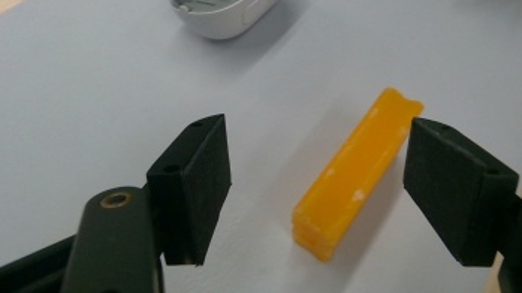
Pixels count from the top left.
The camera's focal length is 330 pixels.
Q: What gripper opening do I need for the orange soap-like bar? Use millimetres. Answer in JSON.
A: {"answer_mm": 27}
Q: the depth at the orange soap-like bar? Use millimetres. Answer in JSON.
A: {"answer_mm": 173}
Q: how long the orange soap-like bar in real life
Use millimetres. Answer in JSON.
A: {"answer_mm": 114}
